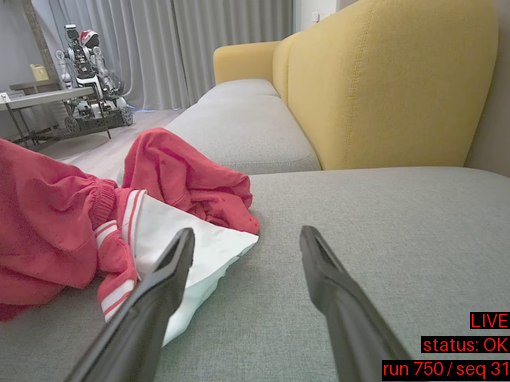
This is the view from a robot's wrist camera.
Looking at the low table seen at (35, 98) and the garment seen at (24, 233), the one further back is the low table.
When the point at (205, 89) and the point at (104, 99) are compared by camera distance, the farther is the point at (205, 89).
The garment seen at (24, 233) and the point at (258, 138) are 0.60 m apart.
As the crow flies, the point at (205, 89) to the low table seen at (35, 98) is 1.94 m.
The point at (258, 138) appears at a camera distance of 0.73 m.
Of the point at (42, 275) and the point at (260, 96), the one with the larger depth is the point at (260, 96).
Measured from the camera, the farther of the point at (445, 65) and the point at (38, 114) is the point at (38, 114).
